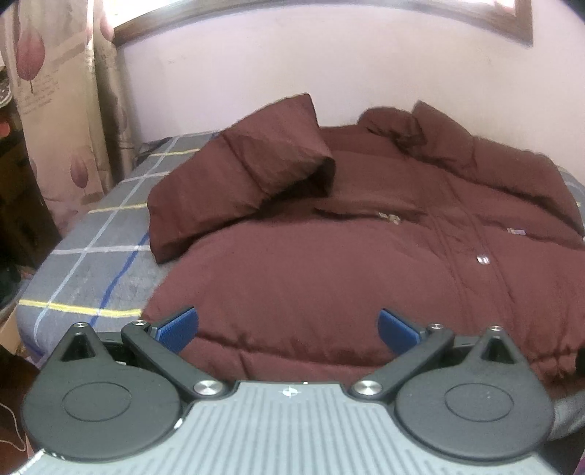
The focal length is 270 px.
Prompt: Tell me how far into the scene pixel (214, 233) sits, measured from the camera. [mm] Leave out the unit.
Response: 261

Prompt: Tell me how far into the scene pixel (71, 300) sits, measured from the camera. [mm] Leave out the unit.
Response: 252

Prompt: Tell me how far into the scene pixel (72, 351) sits, measured from the camera. [mm] Leave out the unit.
Response: 65

Prompt: Tell me how far into the scene pixel (455, 280) sits, measured from the camera. [mm] Leave out the unit.
Response: 183

Prompt: Tell me how far into the scene pixel (479, 272) sits, measured from the camera. [mm] Leave out the unit.
Response: 186

